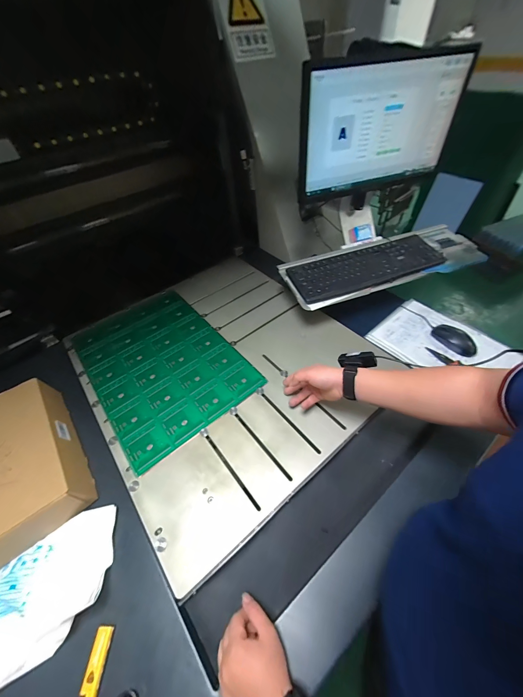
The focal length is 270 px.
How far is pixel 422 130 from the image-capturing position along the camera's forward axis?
2.184ft

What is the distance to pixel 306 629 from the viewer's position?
399 millimetres

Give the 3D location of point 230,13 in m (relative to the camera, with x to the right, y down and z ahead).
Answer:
(-0.085, -0.917, 0.746)

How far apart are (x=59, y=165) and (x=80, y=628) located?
117.3cm

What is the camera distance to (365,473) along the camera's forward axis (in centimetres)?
54.2

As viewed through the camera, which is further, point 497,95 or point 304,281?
point 497,95

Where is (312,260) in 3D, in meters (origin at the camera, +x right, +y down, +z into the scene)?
(0.147, -0.255, 0.792)

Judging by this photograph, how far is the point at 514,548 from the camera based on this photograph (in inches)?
8.27

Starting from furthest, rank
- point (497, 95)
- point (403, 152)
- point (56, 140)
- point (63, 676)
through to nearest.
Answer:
1. point (497, 95)
2. point (56, 140)
3. point (403, 152)
4. point (63, 676)

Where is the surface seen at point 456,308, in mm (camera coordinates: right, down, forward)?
(1392, -283, 1947)

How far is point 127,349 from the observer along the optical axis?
0.773m

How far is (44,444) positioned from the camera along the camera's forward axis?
52.8 cm

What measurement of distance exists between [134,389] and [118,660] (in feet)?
1.523

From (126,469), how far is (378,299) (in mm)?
774

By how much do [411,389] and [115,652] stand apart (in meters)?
0.592

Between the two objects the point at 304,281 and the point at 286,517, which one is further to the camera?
the point at 304,281

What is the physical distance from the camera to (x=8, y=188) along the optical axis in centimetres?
85.9

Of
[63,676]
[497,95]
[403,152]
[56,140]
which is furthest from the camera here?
[497,95]

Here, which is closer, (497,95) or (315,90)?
(315,90)

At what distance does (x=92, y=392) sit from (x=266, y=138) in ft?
3.435

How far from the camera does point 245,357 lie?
0.730 metres

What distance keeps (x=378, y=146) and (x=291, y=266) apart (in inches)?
13.60

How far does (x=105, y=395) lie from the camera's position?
67.5 centimetres
